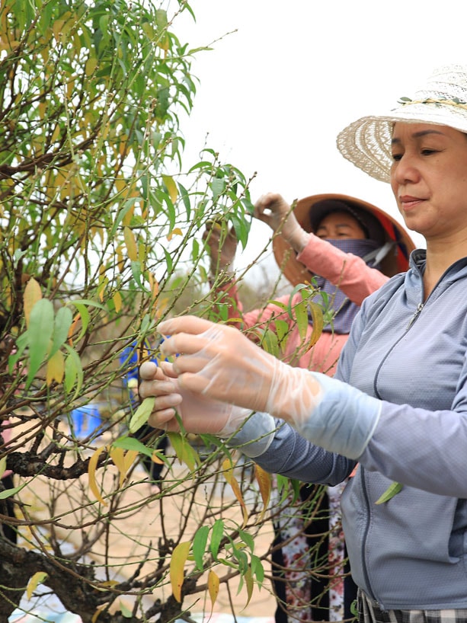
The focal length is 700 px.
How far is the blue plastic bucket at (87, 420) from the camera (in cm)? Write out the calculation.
Edges: (85, 405), (85, 439)
Physical span: about 8.3 cm
Span in pixels = 439 - 405 = 34 px
Distance from the camera = focal length * physical span / span in pixels = 700 * 8.3 / 34 = 170.9 cm
